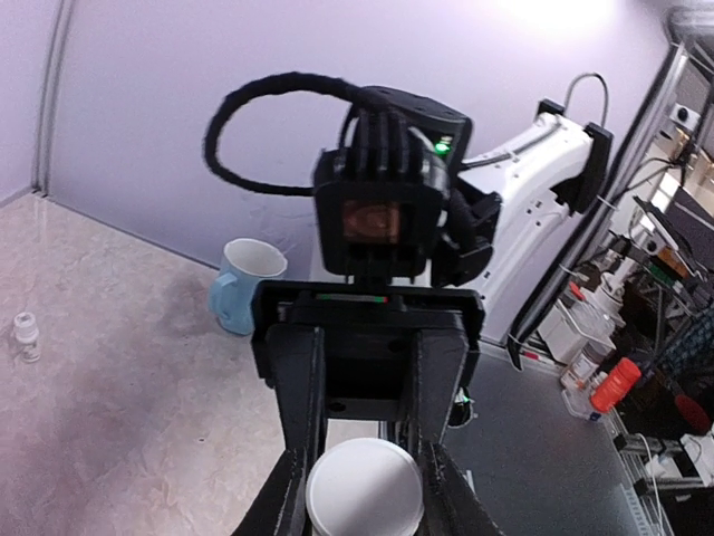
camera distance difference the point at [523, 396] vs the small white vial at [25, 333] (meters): 0.330
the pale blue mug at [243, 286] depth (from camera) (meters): 0.456
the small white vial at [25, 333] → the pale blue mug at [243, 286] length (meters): 0.266
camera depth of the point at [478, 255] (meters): 0.258
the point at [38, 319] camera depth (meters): 0.372
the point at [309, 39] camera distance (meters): 0.513
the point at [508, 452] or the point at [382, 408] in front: point at [382, 408]
